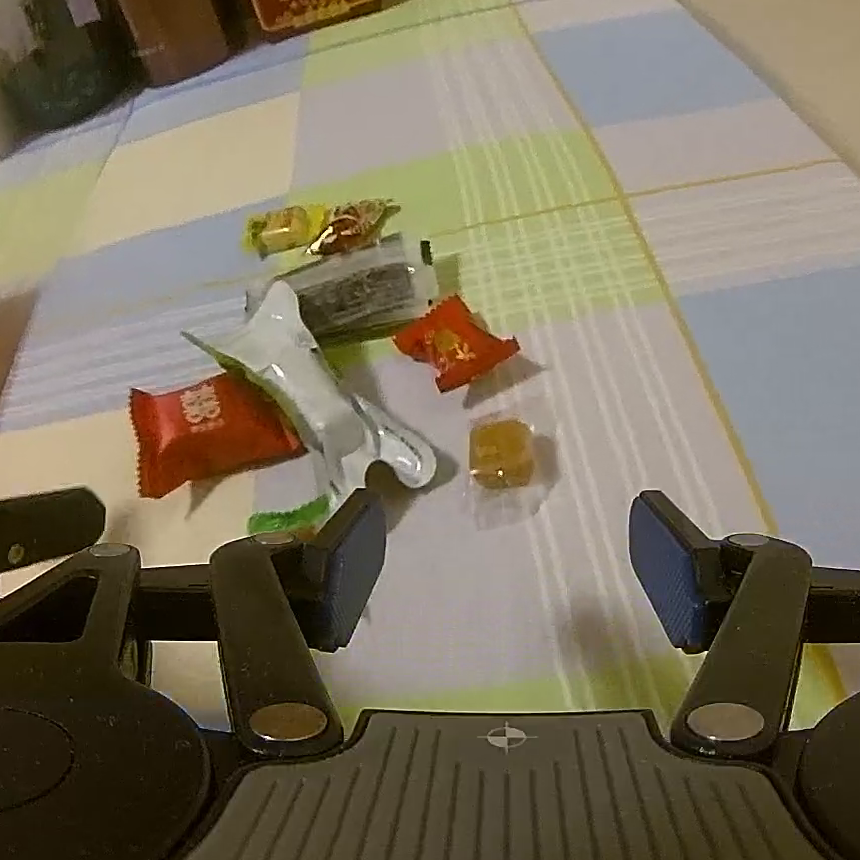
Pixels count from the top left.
Can you tell how far the brown sweet at [498, 445] is from the camera?

252 millimeters

10 millimeters wide hole, the brown sweet at [498, 445] pass or not
Answer yes or no.

no

I'd like the distance from the camera to the red packet at [443, 337].

284 millimeters

